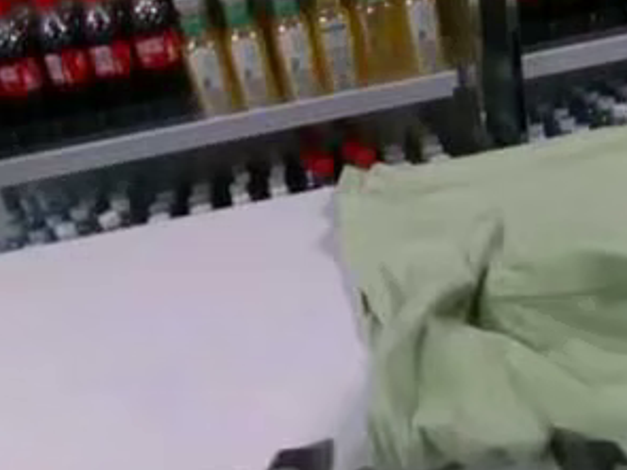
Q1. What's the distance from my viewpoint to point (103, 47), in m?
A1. 1.164 m.

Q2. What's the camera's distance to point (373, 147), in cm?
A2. 136.7 cm.

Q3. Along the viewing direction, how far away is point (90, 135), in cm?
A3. 120.9 cm.

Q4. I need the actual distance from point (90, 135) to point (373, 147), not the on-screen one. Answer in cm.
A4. 50.1 cm.

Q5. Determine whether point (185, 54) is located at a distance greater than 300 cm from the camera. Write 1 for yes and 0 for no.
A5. 0

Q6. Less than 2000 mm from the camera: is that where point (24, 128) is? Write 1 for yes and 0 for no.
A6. 1

